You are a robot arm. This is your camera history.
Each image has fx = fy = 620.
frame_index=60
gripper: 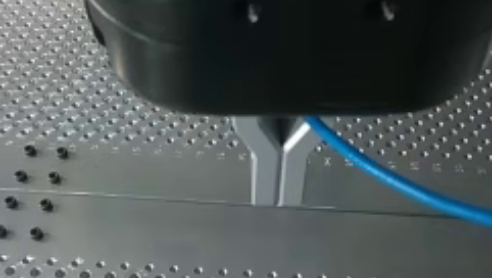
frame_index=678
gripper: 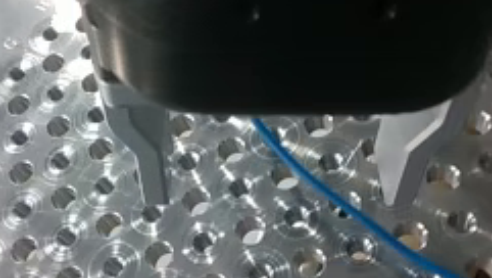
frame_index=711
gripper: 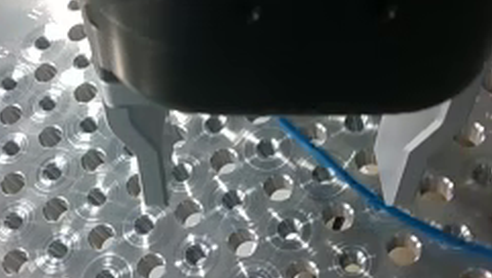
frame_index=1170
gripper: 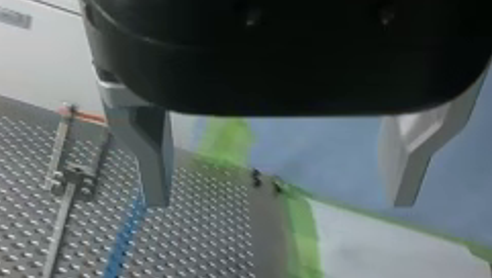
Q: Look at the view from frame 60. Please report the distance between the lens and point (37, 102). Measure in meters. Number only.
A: 0.618
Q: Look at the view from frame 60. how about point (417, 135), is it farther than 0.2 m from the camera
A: yep
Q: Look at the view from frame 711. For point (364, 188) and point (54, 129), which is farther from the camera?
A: point (54, 129)
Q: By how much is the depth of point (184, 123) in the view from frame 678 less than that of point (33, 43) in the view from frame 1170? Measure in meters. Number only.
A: 0.997
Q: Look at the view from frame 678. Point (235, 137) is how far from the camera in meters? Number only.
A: 0.199
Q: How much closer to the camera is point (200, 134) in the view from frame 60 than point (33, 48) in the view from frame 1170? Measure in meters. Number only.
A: 0.607
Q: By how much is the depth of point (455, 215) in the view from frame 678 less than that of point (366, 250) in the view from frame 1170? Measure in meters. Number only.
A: 0.568
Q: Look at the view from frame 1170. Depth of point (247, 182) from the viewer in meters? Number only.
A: 0.798
